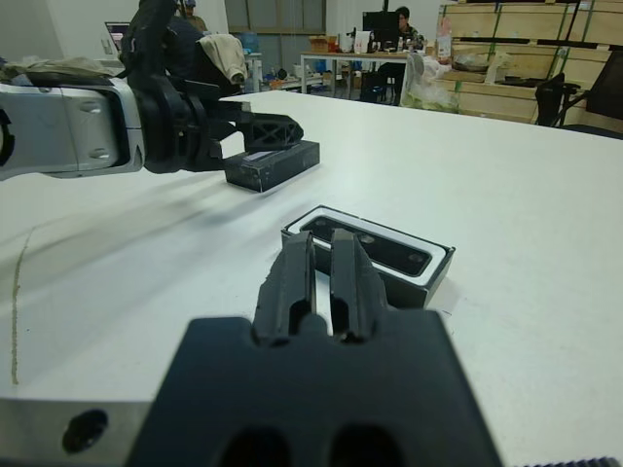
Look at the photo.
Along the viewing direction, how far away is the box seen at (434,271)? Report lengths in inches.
7in, roughly.
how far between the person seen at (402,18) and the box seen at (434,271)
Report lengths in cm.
Around 415cm, point to point.
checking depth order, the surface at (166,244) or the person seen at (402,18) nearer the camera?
Should be the surface at (166,244).
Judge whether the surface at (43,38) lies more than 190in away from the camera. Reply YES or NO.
NO
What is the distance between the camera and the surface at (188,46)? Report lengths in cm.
Somewhere near 176cm.
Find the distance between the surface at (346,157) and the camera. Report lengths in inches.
It's about 16in away.
